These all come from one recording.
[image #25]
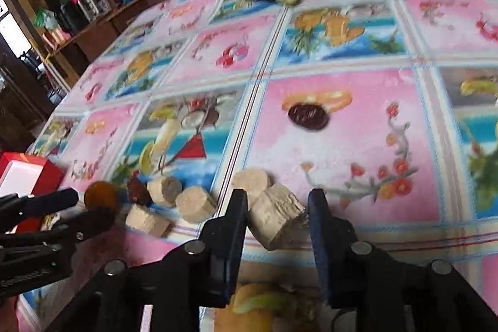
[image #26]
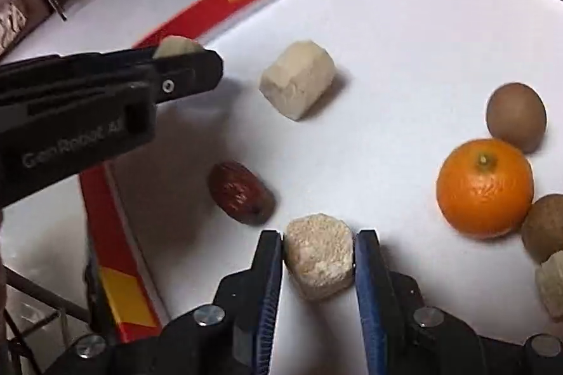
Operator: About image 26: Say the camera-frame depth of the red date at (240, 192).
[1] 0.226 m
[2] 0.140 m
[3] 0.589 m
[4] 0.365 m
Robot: 2
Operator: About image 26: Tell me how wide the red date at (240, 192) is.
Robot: 0.019 m.
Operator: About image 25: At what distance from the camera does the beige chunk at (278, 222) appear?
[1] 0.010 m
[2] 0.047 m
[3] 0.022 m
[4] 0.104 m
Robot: 4
